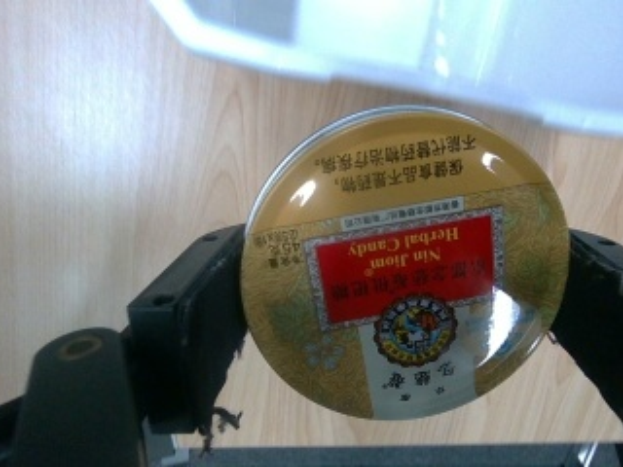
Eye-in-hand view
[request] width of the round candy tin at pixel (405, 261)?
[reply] 6.5cm
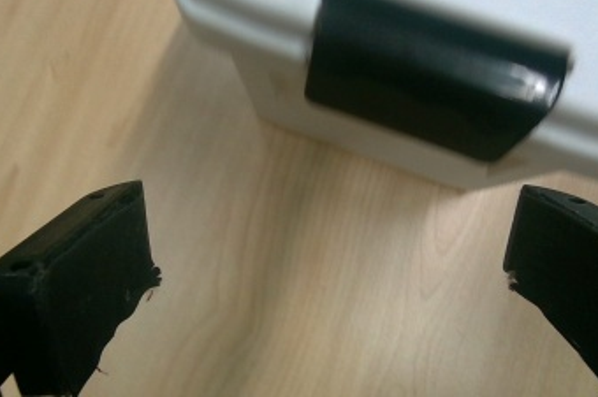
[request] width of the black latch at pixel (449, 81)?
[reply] 3.5cm
